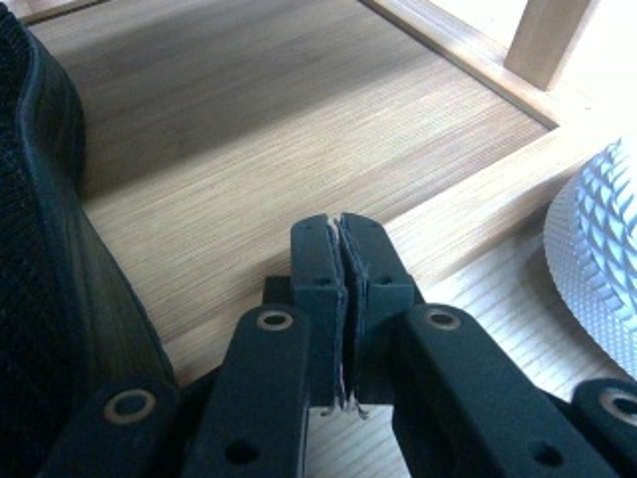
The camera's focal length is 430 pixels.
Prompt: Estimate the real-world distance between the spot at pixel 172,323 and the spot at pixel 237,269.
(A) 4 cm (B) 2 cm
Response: (B)

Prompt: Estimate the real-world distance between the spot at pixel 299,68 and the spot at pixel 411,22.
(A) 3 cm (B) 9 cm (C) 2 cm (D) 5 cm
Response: (D)

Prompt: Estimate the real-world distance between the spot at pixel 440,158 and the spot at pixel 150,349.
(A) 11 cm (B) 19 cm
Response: (A)

